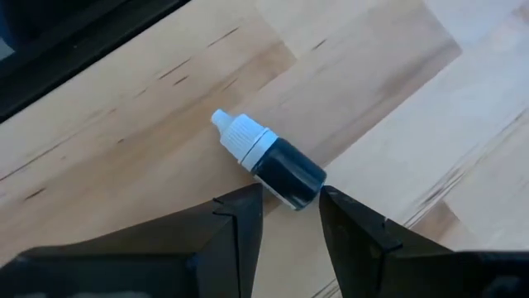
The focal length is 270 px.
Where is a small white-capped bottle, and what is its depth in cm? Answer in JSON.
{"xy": [289, 174], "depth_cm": 9.0}
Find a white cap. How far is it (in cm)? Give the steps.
Location: (246, 139)
Edges: (226, 148), (251, 119)
Size in pixels = √((251 - 226)² + (148 - 119)²) = 38 px
Actual size ≈ 1.3 cm
Depth = focal length × actual size / size in pixels = 270 × 1.3 / 38 = 9.2 cm
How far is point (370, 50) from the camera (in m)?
0.118
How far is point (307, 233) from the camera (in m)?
0.105
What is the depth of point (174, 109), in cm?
10.4
